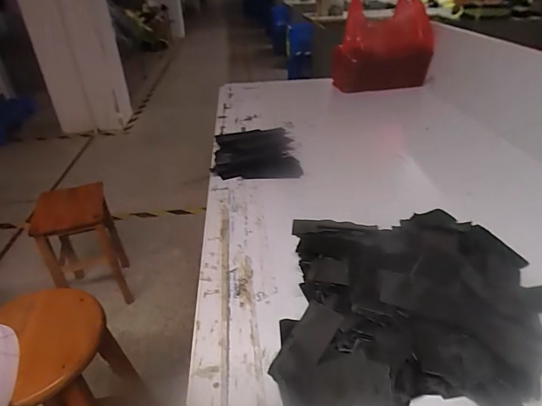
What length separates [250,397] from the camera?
47.7 cm

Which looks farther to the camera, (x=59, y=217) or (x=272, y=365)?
(x=59, y=217)

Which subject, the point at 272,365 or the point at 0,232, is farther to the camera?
the point at 0,232

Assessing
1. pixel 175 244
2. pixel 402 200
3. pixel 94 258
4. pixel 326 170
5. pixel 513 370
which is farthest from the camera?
pixel 175 244

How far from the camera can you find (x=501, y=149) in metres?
1.07

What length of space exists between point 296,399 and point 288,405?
12 mm

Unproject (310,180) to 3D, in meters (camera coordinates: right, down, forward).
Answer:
(0.141, -0.081, 1.325)

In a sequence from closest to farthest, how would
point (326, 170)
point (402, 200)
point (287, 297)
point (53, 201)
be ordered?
1. point (287, 297)
2. point (402, 200)
3. point (326, 170)
4. point (53, 201)

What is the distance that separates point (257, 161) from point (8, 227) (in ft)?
6.46

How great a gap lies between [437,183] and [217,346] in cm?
85.7

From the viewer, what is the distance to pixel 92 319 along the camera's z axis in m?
0.78

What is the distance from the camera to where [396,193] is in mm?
1161

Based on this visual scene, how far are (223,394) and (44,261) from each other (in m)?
1.16

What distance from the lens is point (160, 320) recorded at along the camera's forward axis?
1.55 metres

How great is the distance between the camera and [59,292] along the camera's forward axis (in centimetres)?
85.1

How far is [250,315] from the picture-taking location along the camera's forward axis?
0.59 metres

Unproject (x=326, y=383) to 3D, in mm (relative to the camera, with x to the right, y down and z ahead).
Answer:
(70, 226, 469)

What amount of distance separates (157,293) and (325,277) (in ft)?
4.44

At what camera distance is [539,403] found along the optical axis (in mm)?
439

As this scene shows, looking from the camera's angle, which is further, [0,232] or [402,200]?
[0,232]

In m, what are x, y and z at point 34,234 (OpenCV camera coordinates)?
(-0.848, 0.113, 1.342)

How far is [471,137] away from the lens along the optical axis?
1.11 meters

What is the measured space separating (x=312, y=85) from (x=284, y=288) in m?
1.40
